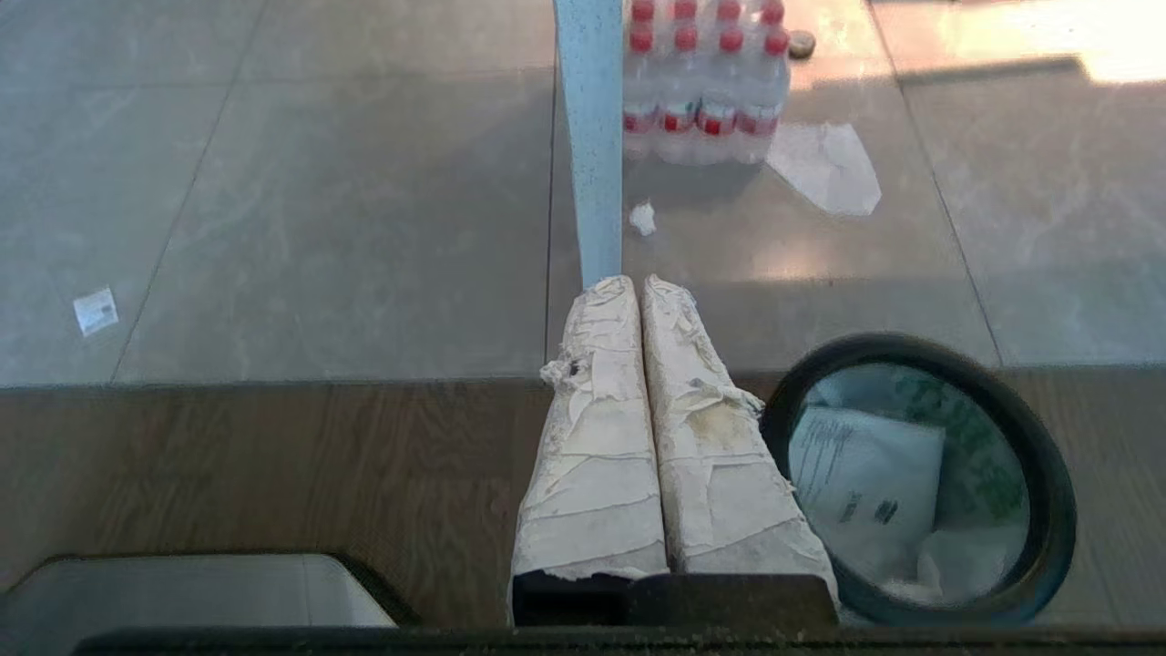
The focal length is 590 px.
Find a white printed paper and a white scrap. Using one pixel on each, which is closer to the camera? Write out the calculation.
White printed paper: pixel (95, 308), depth: about 87.8 cm
White scrap: pixel (820, 158), depth: about 97.7 cm
Depths: 87.8 < 97.7
Closer: white printed paper
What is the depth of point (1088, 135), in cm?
99.0
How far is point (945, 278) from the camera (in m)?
0.86
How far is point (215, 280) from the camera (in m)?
0.90
